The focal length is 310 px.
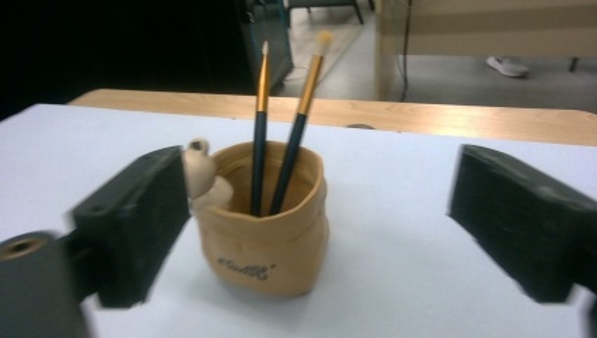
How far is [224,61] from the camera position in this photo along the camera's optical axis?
4.603 feet

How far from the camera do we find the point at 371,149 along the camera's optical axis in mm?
303

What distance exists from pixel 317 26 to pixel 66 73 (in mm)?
2546

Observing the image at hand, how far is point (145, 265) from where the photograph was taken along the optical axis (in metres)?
0.07

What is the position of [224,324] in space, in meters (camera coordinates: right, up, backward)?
(-0.045, -0.096, -0.187)

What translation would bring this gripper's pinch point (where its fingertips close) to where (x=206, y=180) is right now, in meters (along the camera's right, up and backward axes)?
(-0.055, 0.000, -0.041)

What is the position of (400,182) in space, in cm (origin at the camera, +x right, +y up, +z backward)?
(8.8, -1.2, -26.3)

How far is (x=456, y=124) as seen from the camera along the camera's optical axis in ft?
1.14

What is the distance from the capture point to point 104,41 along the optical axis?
4.218 feet

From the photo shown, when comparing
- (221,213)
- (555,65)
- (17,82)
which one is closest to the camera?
(221,213)

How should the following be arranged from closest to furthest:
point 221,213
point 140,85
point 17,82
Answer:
point 221,213, point 17,82, point 140,85

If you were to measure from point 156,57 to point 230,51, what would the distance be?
1.097 ft

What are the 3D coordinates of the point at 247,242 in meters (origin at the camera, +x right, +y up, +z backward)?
(-0.026, -0.039, -0.159)

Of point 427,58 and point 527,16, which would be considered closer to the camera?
point 527,16

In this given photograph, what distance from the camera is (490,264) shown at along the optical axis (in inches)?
7.60

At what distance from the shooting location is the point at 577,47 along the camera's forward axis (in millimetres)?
1145

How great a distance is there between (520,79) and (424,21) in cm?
89.9

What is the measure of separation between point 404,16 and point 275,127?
46.68 inches

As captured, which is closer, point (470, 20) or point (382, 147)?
point (382, 147)

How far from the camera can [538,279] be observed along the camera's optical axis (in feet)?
0.22

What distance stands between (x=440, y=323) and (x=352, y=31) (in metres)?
3.05

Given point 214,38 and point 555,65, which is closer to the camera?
point 214,38

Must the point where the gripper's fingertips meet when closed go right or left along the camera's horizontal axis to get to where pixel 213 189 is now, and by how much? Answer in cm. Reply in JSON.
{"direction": "left", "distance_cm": 5.3}

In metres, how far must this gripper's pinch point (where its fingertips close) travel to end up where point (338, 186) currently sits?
0.16

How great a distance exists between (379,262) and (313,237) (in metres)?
0.06

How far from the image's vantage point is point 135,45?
1317 mm

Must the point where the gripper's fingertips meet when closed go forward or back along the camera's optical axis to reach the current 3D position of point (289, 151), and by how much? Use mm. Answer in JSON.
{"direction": "forward", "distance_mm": 75}
